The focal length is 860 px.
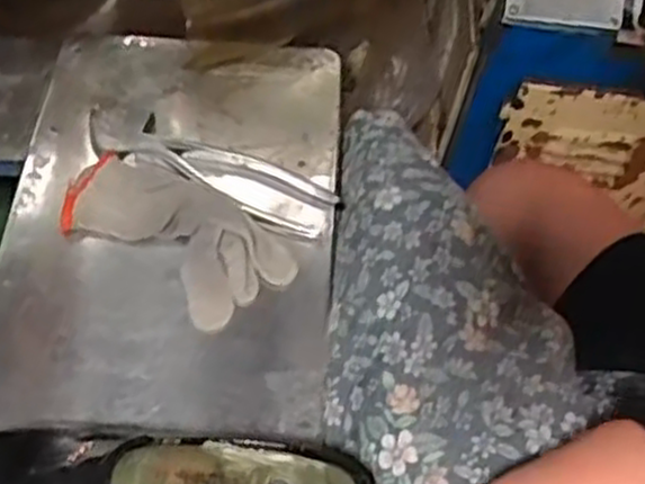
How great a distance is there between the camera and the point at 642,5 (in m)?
1.00

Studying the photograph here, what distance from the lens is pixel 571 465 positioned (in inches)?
15.29

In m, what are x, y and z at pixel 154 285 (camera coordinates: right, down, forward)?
(-0.110, 0.028, 0.564)

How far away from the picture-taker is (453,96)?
1.14m

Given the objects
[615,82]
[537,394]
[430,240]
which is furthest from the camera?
[615,82]

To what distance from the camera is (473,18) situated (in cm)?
101.4

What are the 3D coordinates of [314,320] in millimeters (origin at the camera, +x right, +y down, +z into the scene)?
(-5, 51, 560)

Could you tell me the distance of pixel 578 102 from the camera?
3.319ft

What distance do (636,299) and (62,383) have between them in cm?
101.2

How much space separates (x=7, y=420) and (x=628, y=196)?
89.4cm

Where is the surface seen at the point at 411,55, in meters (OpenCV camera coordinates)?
(0.116, -0.243, 1.127)

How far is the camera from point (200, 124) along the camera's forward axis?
644 millimetres

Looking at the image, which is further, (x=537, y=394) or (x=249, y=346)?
(x=249, y=346)

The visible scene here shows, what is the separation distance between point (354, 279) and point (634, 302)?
91.6 cm

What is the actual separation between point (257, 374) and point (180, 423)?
55 millimetres

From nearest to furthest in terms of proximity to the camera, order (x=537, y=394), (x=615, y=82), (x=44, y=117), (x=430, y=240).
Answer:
(x=537, y=394)
(x=430, y=240)
(x=44, y=117)
(x=615, y=82)

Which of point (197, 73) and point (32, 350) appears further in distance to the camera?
point (197, 73)

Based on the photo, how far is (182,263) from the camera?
0.57m

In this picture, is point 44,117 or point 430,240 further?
point 44,117

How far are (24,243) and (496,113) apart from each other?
633 mm

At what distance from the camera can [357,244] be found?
544 millimetres

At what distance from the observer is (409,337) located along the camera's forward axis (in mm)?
494

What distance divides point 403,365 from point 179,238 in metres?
0.18
